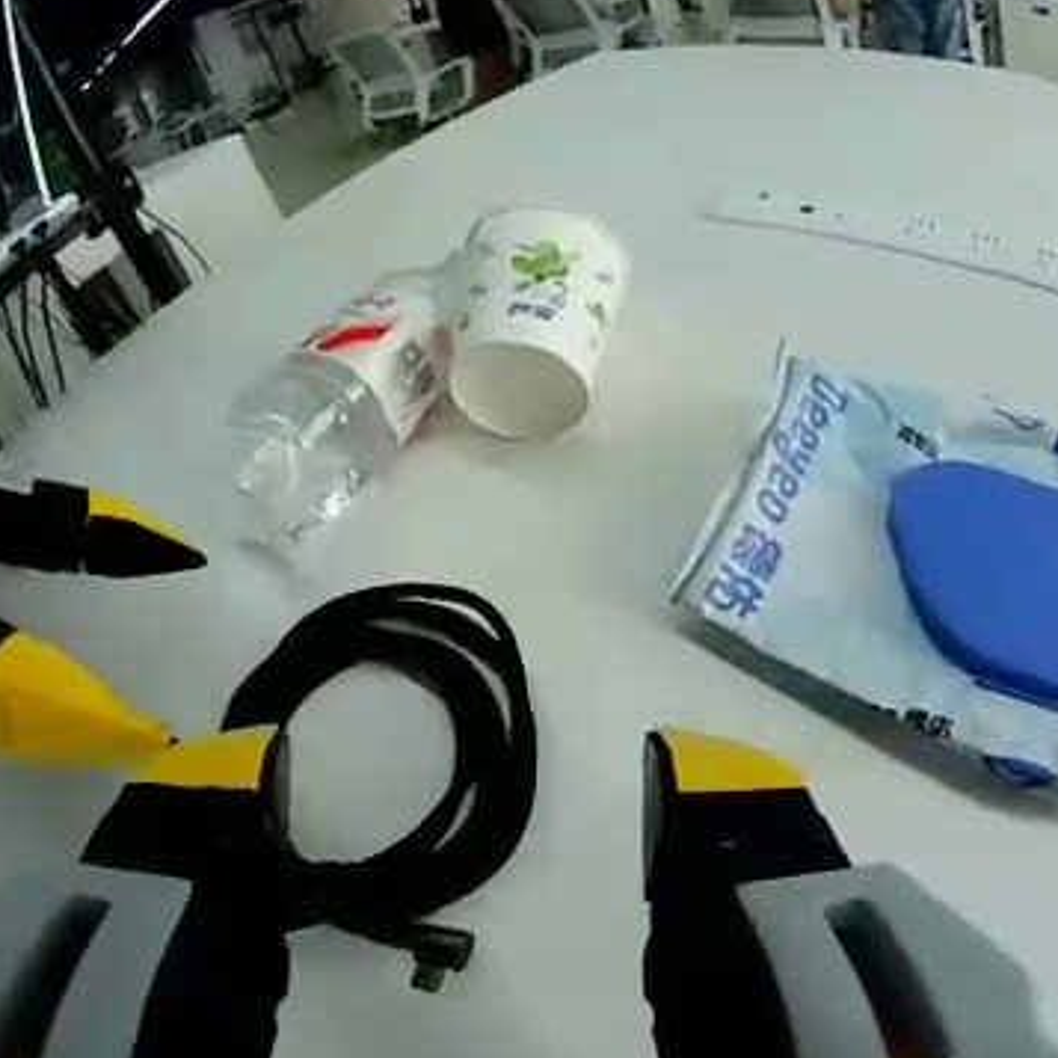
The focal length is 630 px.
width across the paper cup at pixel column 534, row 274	0.060 m.
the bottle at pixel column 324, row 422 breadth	0.059 m.
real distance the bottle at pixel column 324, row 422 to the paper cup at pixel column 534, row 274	0.095 m.
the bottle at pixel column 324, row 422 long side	0.105 m.
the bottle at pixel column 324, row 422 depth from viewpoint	0.228 m.
